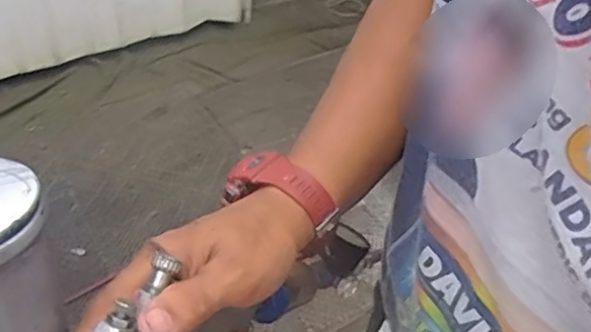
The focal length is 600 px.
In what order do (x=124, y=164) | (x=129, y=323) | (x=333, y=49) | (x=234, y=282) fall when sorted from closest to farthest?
(x=129, y=323)
(x=234, y=282)
(x=124, y=164)
(x=333, y=49)

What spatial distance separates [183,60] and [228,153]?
63.9 centimetres

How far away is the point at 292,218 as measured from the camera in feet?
1.198

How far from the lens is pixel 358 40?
0.448m

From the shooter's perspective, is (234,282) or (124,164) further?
(124,164)

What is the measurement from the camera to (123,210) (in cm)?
186.6

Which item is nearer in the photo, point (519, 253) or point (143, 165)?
point (519, 253)

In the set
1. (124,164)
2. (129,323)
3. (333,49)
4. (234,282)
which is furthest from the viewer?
(333,49)

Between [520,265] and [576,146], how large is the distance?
0.254 feet

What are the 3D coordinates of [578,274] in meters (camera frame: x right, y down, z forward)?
(0.119, 0.047, 0.276)

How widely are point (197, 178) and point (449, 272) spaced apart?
1702mm

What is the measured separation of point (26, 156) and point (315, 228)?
1.885 metres

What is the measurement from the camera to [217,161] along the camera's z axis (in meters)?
2.099

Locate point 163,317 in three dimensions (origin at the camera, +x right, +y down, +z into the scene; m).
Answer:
(-0.063, 0.073, 0.281)

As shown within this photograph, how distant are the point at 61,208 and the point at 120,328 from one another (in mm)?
1640

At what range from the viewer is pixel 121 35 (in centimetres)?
244.2

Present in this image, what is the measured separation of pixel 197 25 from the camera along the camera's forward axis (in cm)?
278.3

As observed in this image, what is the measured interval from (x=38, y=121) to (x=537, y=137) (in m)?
2.132

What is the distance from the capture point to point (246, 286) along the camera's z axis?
1.045 feet

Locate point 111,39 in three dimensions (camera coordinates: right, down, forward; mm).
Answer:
(-770, -528, 2437)

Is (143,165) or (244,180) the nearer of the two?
(244,180)

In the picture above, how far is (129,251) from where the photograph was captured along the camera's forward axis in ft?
5.769

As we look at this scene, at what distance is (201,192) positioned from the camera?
1.994 meters
